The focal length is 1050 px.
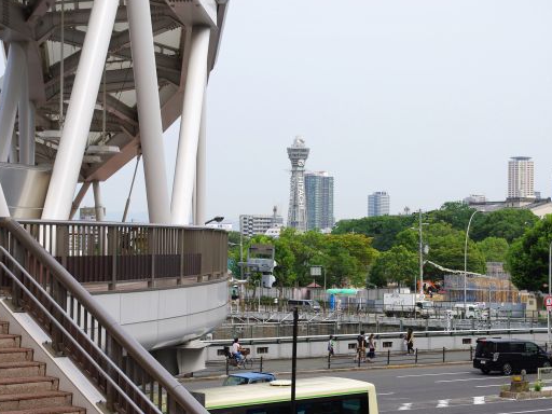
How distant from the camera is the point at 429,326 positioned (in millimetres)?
71967

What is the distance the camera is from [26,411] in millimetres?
9624

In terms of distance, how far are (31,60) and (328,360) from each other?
791 inches

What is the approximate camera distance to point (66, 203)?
15.1m

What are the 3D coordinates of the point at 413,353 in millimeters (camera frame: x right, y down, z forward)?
(6772, 7197, 51689)

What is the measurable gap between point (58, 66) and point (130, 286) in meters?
22.1

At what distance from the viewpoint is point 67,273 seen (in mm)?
10993

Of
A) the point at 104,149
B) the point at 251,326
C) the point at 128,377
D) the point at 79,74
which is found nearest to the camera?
the point at 128,377

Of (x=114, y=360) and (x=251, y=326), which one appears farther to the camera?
(x=251, y=326)

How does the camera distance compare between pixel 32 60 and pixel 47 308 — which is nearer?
pixel 47 308

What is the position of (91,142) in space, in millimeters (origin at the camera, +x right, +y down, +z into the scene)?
(-9656, -3351, 55092)

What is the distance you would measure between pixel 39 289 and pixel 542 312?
72492 mm

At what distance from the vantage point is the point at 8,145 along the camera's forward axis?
27.9 metres

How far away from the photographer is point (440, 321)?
239 feet

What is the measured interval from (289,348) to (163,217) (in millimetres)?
29671

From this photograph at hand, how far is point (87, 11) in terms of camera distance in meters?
28.2

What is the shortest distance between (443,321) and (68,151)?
196 feet

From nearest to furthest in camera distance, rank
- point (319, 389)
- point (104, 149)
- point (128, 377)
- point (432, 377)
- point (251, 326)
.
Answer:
1. point (128, 377)
2. point (319, 389)
3. point (104, 149)
4. point (432, 377)
5. point (251, 326)

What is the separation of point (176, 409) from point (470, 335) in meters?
47.5

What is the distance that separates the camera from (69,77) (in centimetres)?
3741

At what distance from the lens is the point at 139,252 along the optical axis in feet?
49.0

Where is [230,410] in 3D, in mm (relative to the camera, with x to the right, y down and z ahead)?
(-881, 3912, 20272)

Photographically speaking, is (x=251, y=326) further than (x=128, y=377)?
Yes
